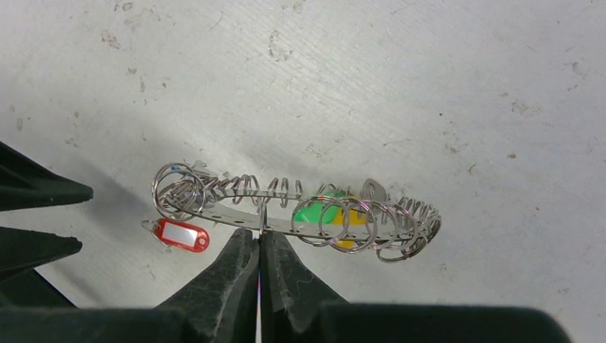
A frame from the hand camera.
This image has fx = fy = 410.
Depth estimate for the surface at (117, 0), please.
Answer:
Roughly 346 millimeters.
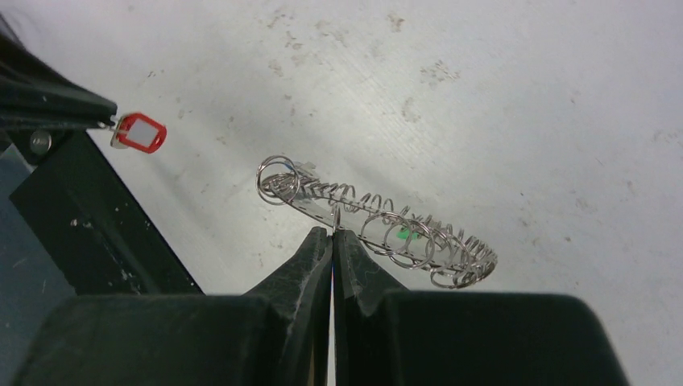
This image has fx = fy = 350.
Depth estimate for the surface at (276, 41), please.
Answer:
Roughly 379 millimeters.
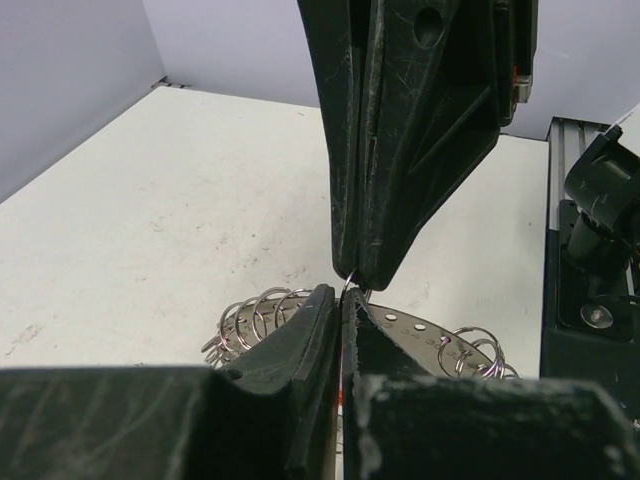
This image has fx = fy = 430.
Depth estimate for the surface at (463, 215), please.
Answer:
Roughly 533 millimeters.
